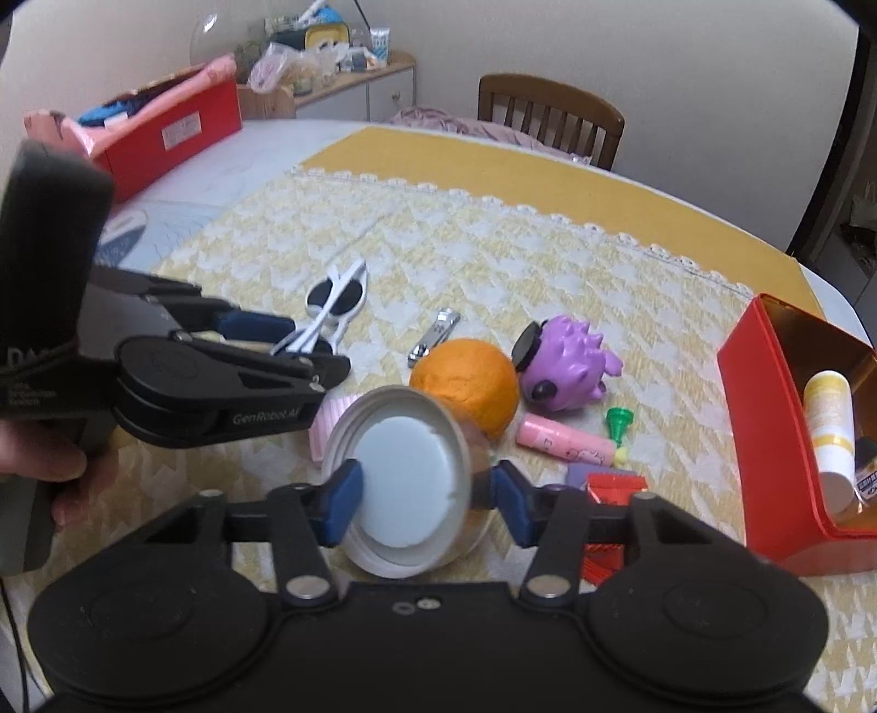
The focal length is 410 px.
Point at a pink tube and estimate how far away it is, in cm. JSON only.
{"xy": [565, 442], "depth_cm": 19.9}
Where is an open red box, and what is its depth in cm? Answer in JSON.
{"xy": [768, 439], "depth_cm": 17.8}
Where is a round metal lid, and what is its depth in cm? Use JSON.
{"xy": [403, 483], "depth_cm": 13.8}
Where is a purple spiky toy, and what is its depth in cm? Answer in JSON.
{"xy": [570, 362], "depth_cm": 19.8}
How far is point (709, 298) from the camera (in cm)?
30.9
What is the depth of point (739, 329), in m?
0.234
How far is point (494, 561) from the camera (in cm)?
17.4
